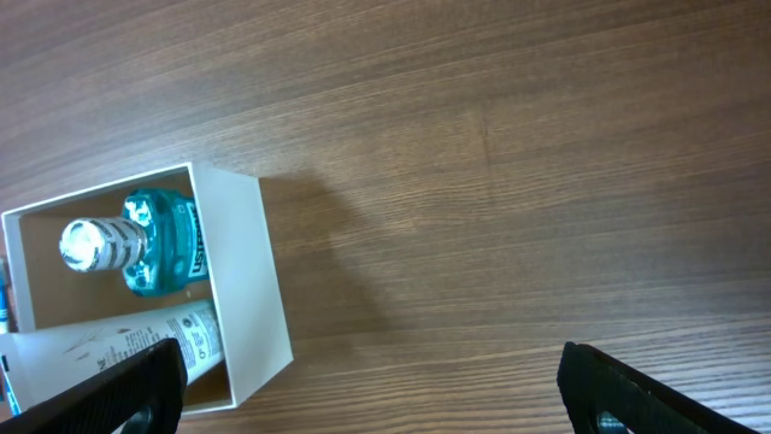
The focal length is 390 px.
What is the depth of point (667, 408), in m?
0.06
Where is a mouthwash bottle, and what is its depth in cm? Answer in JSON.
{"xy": [146, 242], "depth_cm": 25.5}
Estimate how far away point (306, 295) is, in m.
0.38
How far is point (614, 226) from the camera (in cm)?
33.3
